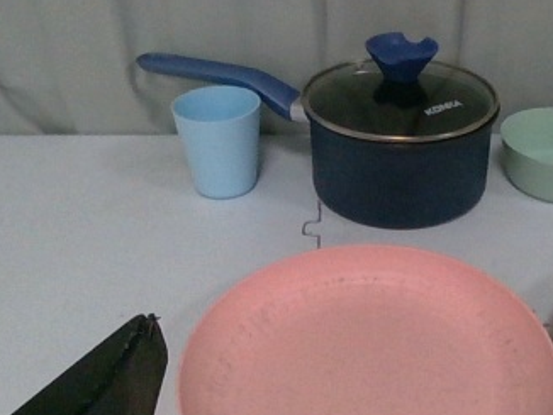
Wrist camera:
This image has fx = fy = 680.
Query: Need depth of pixel (329,293) from the camera. Roughly is fine.
Result: 49 cm
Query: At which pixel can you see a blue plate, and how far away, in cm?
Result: no blue plate visible
Query: Can the camera see the pink plate right now?
Result: yes
